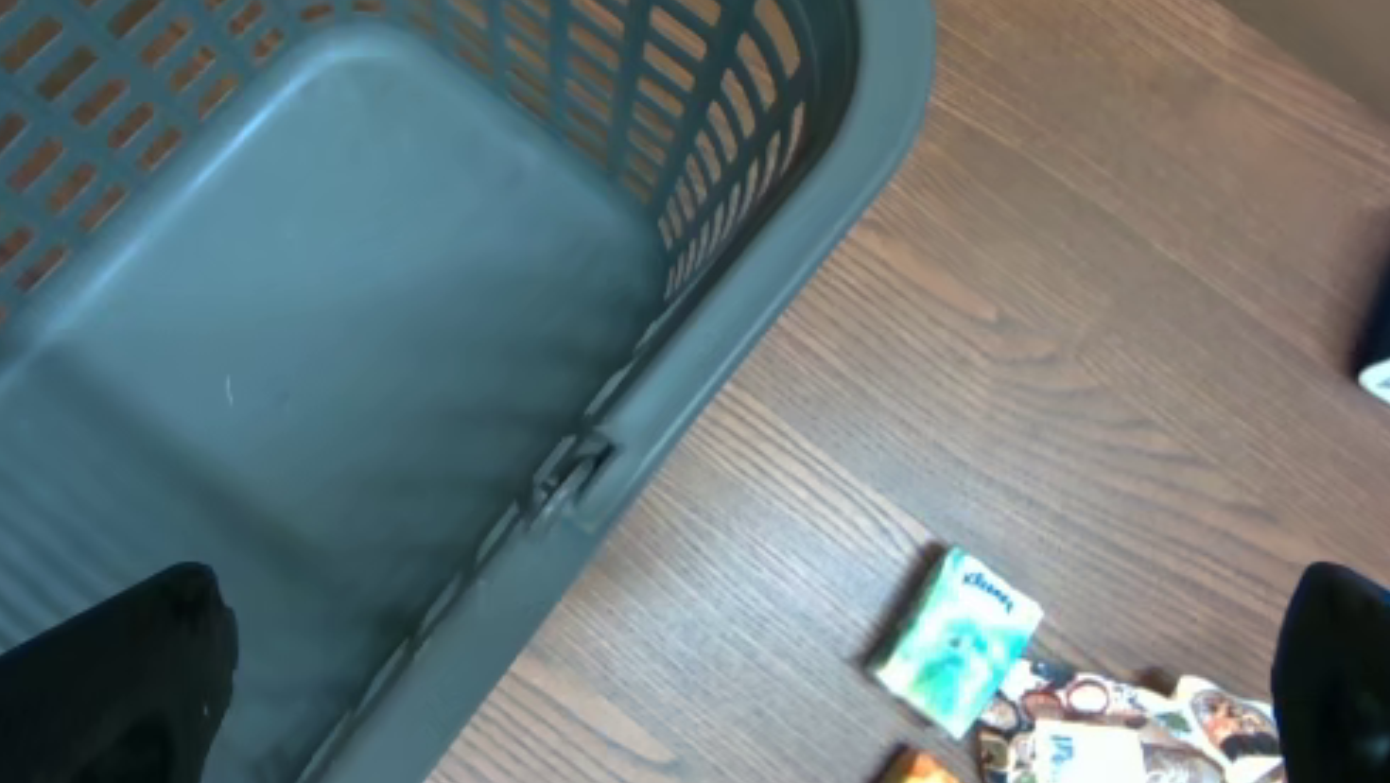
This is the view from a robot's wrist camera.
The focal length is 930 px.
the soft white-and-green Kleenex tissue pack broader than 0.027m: Yep
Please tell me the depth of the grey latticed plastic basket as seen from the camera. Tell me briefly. Somewhere near 0.466m.
